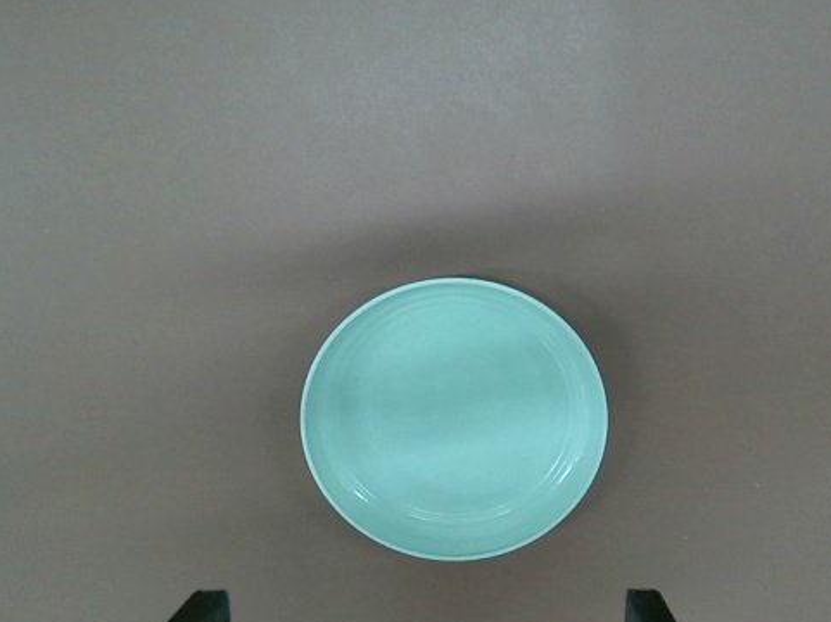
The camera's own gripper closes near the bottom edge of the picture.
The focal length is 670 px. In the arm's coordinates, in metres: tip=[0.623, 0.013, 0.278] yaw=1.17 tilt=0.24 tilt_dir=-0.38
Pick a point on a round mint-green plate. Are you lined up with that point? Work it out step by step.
Round mint-green plate: at (456, 412)
Where the gripper would land: (452, 308)
Error right in the image ≈ 0.001 m
Error up in the image ≈ -0.072 m
Image right, in the arm's axes = (cos(yaw), sin(yaw)) = (cos(1.17), sin(1.17)) = (0.390, 0.921)
Image up, in the arm's axes = (-sin(yaw), cos(yaw)) = (-0.921, 0.390)
Move = error right · image right + error up · image up = 0.001 · (0.390, 0.921) + (-0.072) · (-0.921, 0.390) = (0.067, -0.027) m
New position = tip + move = (0.623, 0.013) + (0.067, -0.027) = (0.690, -0.014) m
Distance to move = √(0.067² + (-0.027)²) = 0.072 m
Lined up (within 0.02 m)? 0.072 ≥ 0.02, so no
